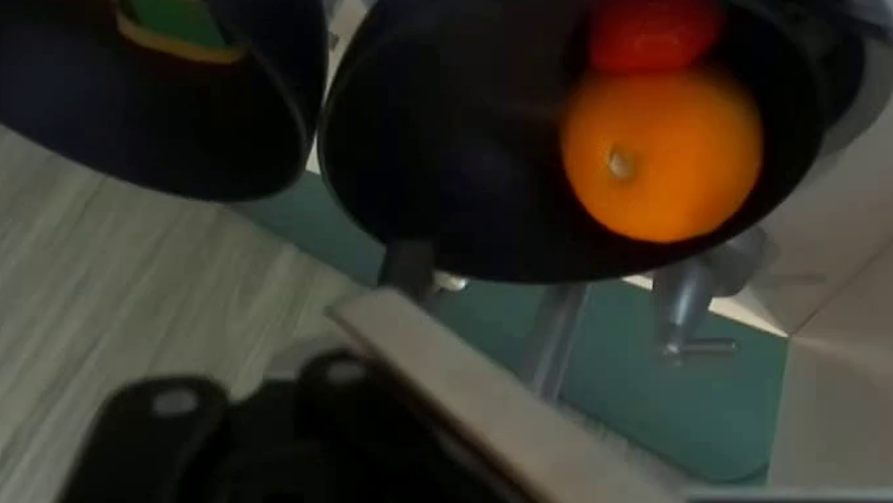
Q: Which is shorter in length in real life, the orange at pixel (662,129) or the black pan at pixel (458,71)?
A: The orange.
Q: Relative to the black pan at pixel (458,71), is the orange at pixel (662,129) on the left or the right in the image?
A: Right.
